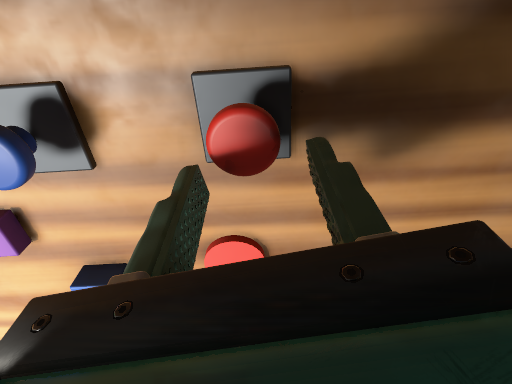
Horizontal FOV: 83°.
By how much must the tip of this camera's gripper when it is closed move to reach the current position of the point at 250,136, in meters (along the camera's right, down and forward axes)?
(-0.002, -0.016, -0.004)

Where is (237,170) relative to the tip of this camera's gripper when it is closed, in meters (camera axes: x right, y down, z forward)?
(-0.010, 0.001, 0.007)

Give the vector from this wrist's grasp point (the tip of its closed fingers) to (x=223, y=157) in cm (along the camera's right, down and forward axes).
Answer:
(-1.7, -0.6, 0.2)

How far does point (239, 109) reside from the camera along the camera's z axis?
142 millimetres

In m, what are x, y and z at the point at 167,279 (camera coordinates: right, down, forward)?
(-0.021, 0.021, 0.069)

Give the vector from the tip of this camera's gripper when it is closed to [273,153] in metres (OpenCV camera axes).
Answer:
(0.010, -0.008, 0.001)

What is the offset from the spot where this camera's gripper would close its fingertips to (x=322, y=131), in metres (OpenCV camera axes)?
(0.046, -0.029, 0.043)

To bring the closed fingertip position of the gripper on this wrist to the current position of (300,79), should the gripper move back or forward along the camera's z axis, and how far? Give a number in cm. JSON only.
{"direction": "forward", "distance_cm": 2.4}

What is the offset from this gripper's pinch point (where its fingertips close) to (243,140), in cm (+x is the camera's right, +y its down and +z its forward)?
(-0.6, -1.4, -0.3)

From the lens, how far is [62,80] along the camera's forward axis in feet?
0.576

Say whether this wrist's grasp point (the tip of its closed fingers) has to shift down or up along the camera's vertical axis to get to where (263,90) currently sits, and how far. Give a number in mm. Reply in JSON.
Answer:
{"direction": "up", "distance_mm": 49}

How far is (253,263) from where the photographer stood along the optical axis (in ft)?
0.218

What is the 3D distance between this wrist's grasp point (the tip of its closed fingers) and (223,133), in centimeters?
2.4

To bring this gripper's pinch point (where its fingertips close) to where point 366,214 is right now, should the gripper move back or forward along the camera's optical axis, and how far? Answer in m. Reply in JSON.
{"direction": "back", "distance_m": 0.064}

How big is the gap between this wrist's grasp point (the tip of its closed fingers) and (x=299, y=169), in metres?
0.068

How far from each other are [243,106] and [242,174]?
0.037m

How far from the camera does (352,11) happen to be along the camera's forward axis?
0.157m

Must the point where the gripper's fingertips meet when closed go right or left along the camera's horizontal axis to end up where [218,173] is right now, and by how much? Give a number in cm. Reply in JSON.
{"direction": "left", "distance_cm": 2.7}

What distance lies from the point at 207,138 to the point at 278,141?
37 millimetres
